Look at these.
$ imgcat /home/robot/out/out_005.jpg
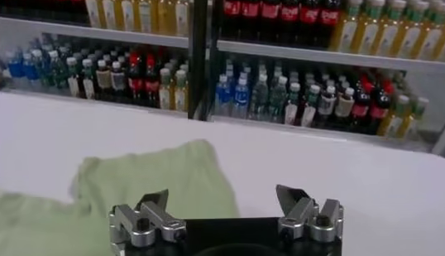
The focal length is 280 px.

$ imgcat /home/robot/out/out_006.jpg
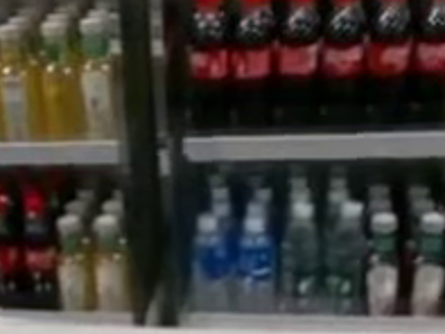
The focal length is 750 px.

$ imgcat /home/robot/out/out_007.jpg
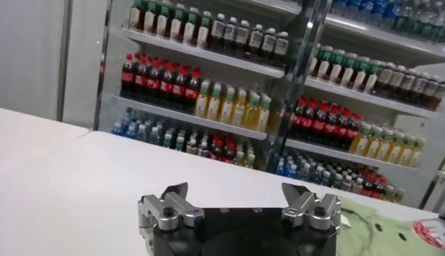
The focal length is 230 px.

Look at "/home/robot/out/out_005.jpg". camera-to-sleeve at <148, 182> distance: 317 mm
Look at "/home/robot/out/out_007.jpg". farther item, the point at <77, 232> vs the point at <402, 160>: The point at <402, 160>
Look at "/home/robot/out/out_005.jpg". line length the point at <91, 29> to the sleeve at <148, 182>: 1012 mm
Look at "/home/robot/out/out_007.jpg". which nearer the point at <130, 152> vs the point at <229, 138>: The point at <130, 152>
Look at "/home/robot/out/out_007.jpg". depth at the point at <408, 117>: 1580 mm
